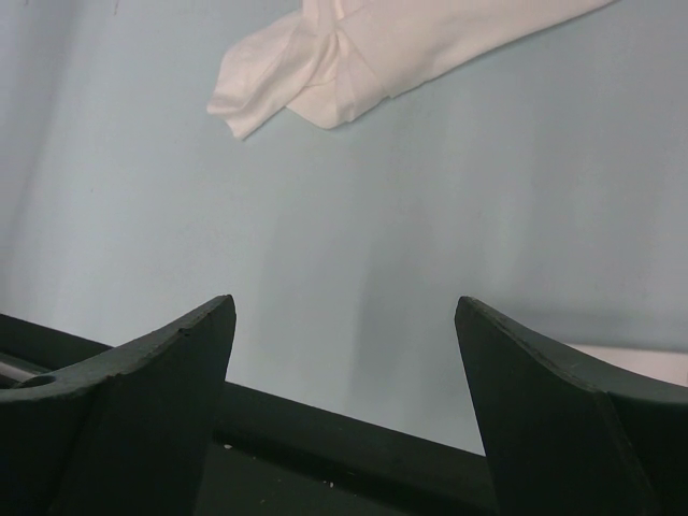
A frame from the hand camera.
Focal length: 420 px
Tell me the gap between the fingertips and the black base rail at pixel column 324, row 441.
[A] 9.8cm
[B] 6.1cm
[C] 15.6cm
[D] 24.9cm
C
